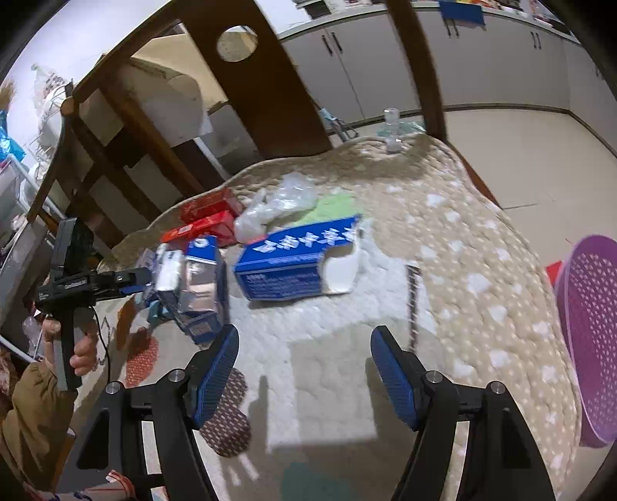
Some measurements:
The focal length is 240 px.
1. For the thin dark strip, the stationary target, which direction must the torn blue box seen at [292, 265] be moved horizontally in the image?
right
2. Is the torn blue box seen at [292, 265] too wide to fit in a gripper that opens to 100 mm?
no
